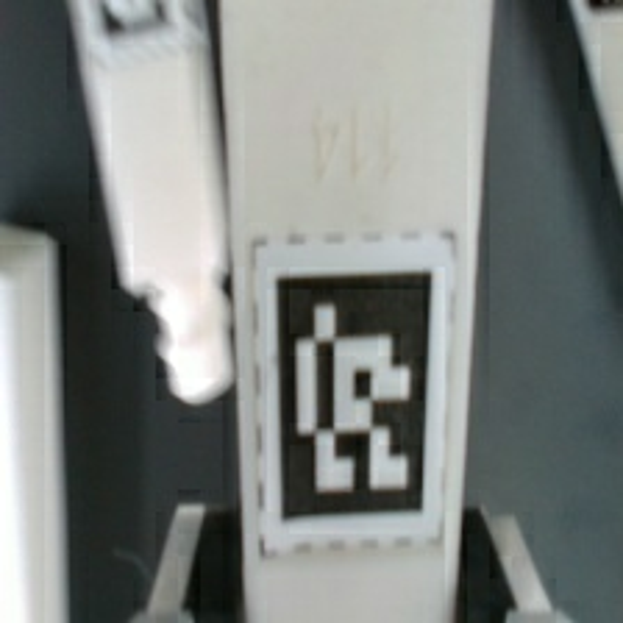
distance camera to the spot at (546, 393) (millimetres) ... 197
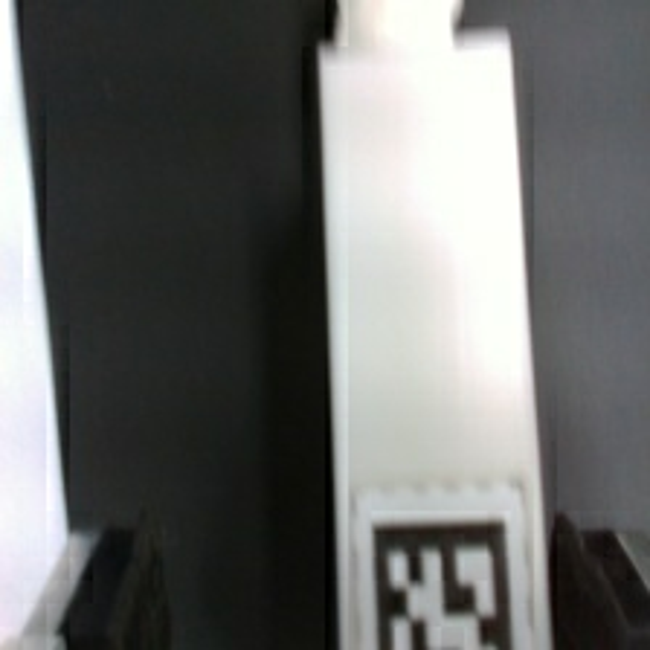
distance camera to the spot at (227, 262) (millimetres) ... 103
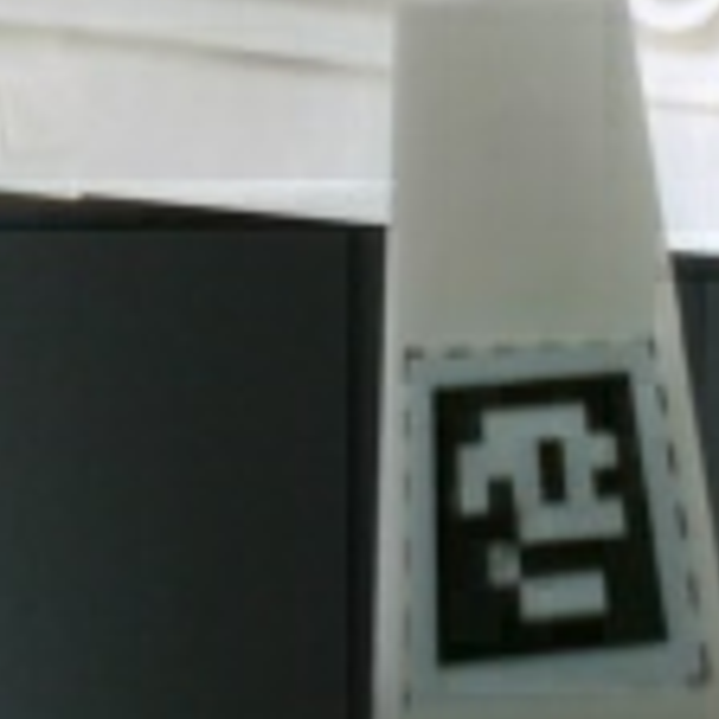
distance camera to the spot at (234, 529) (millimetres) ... 306
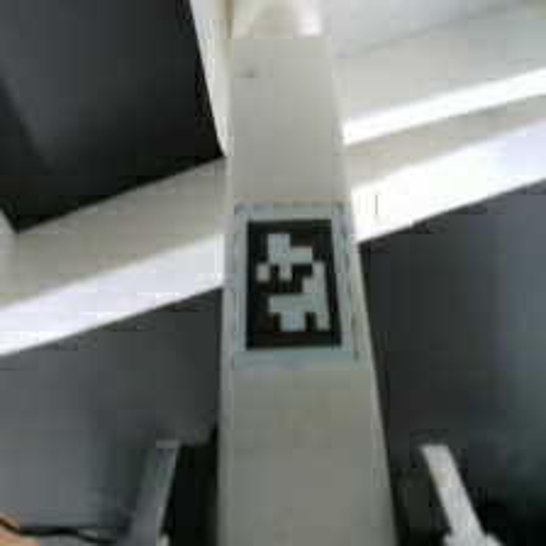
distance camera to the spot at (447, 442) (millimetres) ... 347
